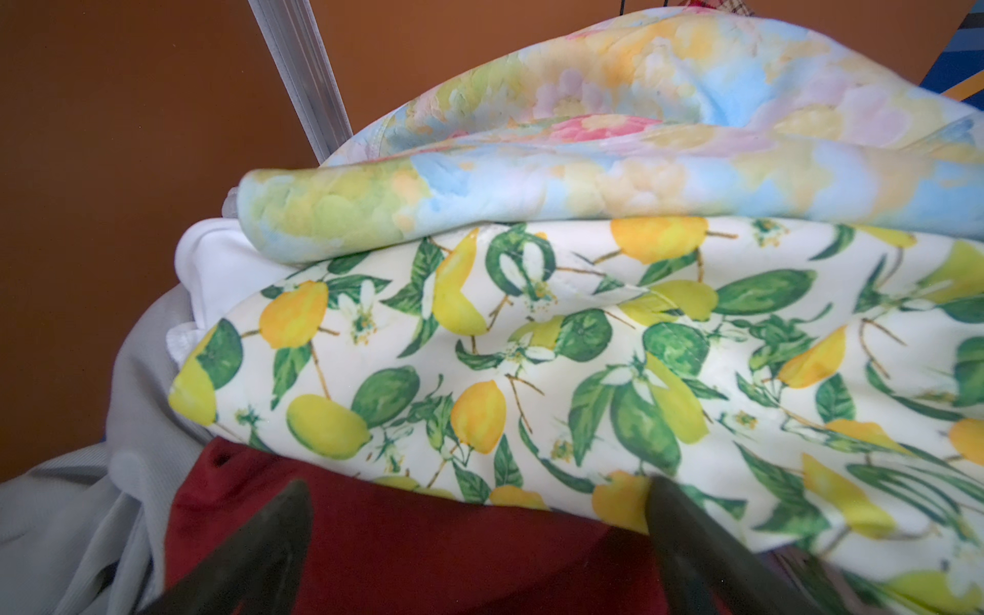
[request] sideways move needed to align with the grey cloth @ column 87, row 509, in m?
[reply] left by 0.157 m
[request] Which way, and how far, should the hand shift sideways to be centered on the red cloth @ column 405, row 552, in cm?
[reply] left by 2.4 cm
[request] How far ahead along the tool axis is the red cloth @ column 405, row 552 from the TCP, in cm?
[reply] 0.6 cm
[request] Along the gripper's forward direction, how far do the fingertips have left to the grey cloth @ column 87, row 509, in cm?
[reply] 2.9 cm
